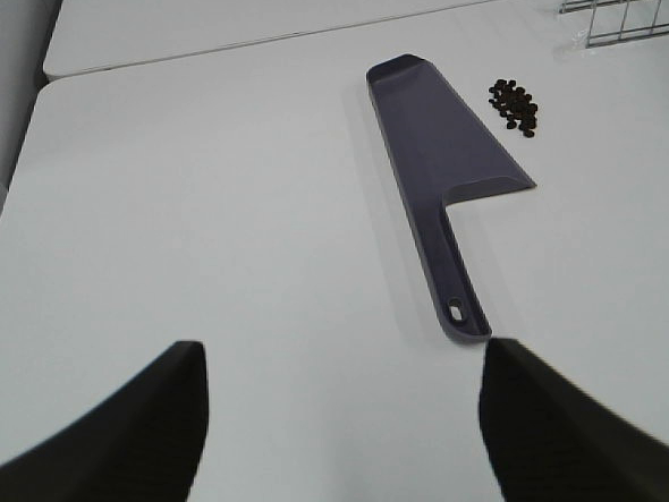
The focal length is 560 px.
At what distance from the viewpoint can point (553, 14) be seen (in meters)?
0.668

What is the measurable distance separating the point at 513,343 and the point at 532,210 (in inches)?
15.37

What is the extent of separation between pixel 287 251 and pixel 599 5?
50.8 cm

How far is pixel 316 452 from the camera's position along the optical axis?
0.366 metres

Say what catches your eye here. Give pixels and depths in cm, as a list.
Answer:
- dustpan [441,184]: 50.3 cm
- beans [515,104]: 56.3 cm

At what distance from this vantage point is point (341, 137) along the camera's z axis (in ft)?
1.842

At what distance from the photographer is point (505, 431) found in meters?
0.107

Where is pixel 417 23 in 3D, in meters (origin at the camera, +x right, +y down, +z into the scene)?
(0.103, -0.281, 0.683)

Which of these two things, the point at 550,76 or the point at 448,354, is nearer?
the point at 448,354

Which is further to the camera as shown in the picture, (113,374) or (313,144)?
(313,144)

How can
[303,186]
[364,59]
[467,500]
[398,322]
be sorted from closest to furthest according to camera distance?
1. [467,500]
2. [398,322]
3. [303,186]
4. [364,59]

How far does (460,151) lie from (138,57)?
1.386 ft

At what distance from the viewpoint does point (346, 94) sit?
60.7cm

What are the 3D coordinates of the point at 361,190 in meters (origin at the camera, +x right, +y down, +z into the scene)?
(0.025, -0.055, 0.512)

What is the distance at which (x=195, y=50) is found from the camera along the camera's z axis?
69.0 cm

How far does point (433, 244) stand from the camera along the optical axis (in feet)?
1.510

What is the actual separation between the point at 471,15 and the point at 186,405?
0.688 m

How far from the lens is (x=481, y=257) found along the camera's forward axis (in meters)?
0.451
